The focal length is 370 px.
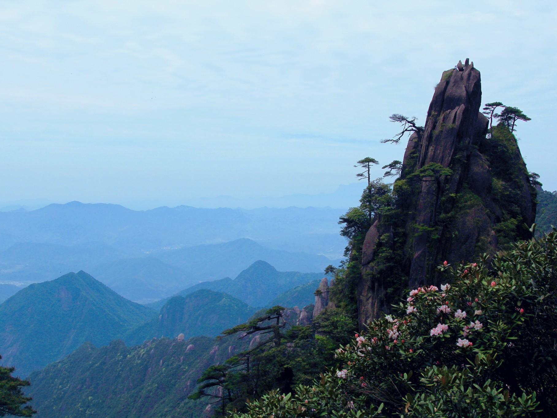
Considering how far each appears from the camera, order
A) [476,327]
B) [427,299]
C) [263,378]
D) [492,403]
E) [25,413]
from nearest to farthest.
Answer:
[492,403] < [476,327] < [427,299] < [25,413] < [263,378]

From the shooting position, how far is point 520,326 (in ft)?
25.5

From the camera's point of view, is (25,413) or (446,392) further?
(25,413)

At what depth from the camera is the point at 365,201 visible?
33628 millimetres

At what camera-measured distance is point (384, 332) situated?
8.99 metres

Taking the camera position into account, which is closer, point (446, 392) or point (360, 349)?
point (446, 392)

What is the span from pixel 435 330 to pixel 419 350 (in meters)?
0.68

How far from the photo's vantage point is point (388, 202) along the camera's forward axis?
101 feet

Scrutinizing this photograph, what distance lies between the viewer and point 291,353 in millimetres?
25955

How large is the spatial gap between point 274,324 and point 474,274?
23146mm

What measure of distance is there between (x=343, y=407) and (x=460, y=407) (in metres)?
2.70

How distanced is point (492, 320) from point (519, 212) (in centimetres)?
2482

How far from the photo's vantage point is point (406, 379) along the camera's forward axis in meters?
7.79

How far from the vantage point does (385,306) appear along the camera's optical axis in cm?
2873

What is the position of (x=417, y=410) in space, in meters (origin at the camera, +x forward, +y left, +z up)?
(6.70, -2.53, -3.66)

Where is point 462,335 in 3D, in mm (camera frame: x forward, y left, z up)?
(7859, -3938, -2706)

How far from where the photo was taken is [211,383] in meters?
27.1

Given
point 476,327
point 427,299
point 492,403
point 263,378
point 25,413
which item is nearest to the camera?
point 492,403

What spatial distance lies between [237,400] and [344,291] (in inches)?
525

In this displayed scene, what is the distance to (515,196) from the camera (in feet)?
94.0

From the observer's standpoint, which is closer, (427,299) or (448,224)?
(427,299)

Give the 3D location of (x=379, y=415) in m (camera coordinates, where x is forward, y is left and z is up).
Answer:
(7.64, -2.09, -4.27)

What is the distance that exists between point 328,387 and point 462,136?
1015 inches
